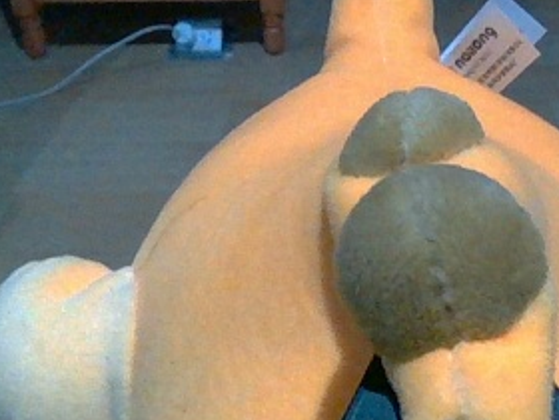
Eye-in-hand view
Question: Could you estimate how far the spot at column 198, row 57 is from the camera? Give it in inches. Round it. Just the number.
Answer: 54

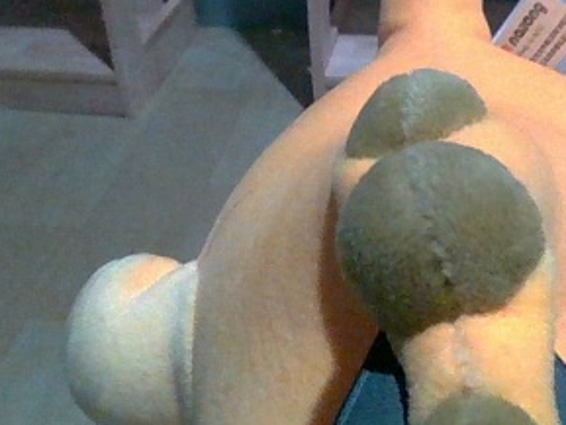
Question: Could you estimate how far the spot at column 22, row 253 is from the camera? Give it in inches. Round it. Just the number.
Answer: 38

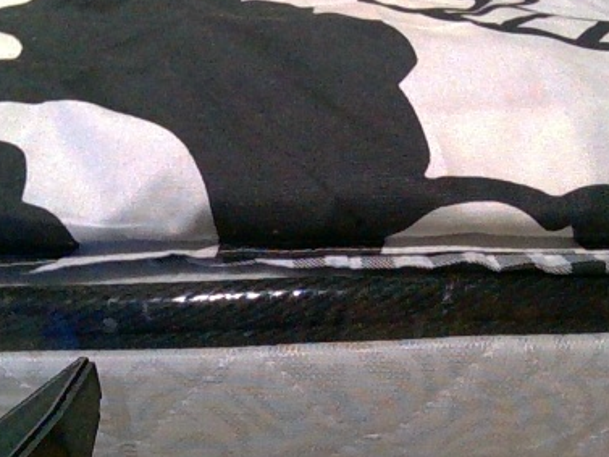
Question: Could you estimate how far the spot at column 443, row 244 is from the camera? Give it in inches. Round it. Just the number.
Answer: 7

